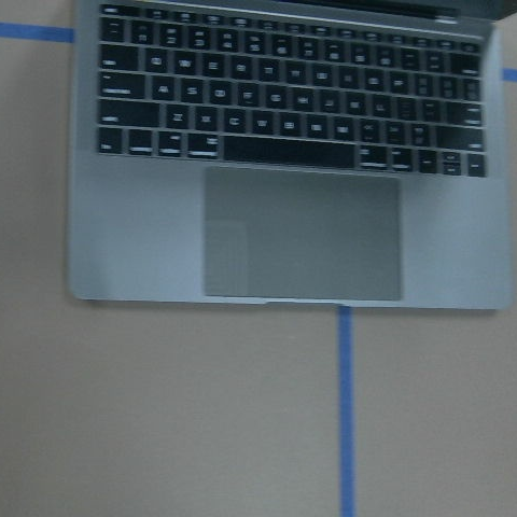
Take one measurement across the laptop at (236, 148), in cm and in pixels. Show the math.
Real size ≈ 31.2 cm
Edge pixels: (70, 145), (505, 155)
Size in pixels = √((505 − 70)² + (155 − 145)²) = 435 px
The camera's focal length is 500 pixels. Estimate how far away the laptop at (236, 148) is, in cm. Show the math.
Depth = focal length × real size / size in pixels = 500 × 31.2 / 435 = 35.9 cm
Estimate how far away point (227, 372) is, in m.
0.328
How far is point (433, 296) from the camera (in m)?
0.345
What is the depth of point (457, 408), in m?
0.349
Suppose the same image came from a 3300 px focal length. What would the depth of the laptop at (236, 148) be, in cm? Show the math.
Depth = focal length × real size / size in pixels = 3300 × 31.2 / 435 = 236.7 cm
